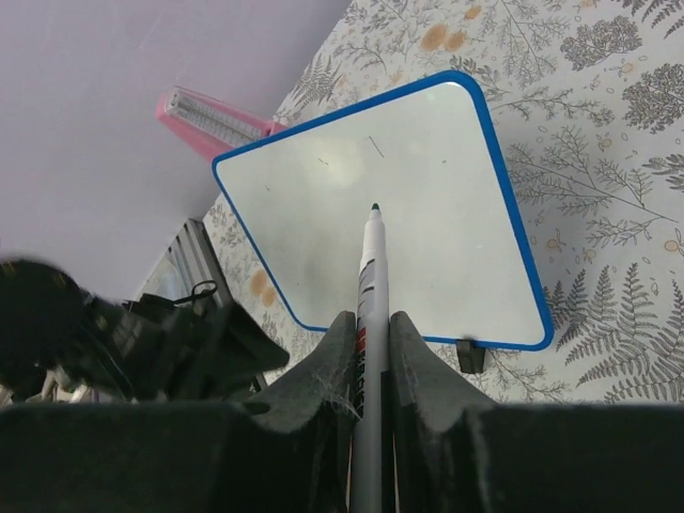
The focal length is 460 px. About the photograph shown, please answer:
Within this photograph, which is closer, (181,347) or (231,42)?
(181,347)

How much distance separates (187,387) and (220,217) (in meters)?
0.54

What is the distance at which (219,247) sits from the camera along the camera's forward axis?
2.611 feet

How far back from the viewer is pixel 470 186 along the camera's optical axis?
0.974 feet

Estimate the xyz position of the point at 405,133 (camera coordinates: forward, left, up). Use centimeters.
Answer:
(30.5, -4.2, 8.2)

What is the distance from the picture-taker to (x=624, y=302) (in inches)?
12.86

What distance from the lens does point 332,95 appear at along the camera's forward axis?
2.298ft

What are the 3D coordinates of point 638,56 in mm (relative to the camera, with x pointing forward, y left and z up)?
(380, -256, 174)

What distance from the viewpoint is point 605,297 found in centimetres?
33.8

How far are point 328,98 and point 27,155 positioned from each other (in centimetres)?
47.5

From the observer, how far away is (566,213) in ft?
1.25

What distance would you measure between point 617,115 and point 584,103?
3.6 centimetres

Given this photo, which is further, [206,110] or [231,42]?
[231,42]

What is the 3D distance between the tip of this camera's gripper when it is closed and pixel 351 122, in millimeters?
214

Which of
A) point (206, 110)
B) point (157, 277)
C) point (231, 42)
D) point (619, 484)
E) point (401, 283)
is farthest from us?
point (157, 277)

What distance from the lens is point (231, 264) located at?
74.9 centimetres

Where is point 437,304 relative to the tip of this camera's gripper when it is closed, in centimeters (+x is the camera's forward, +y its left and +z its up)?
(23.1, -6.9, -1.9)

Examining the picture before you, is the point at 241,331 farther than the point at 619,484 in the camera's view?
Yes

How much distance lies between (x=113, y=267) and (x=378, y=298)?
0.90 metres

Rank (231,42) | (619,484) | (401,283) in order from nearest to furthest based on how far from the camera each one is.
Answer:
(619,484) < (401,283) < (231,42)

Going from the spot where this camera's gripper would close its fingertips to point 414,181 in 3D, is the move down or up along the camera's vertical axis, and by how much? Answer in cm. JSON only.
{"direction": "up", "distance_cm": 7.3}

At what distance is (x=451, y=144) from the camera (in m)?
0.29

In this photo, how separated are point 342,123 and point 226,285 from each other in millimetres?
469

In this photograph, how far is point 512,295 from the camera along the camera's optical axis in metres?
0.33

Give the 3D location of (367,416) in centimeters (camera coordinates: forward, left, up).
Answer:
(10.5, -0.6, -3.7)

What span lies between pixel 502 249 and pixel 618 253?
0.356 ft

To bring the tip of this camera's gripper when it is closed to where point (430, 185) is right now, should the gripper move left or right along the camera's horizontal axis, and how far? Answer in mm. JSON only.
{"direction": "right", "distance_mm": 51}
